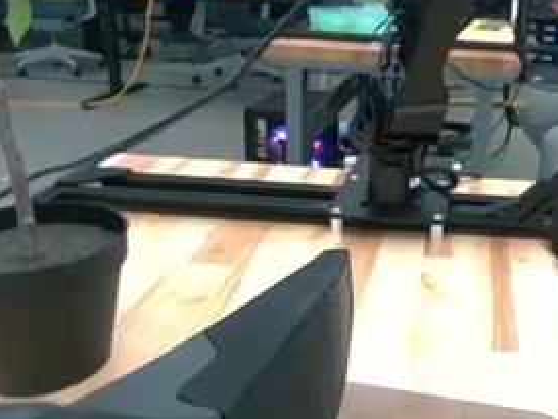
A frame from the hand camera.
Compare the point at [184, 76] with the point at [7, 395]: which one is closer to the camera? the point at [7, 395]
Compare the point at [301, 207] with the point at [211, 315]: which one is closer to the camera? the point at [211, 315]
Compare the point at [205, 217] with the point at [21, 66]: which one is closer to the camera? the point at [205, 217]
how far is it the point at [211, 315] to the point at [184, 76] 5016 mm
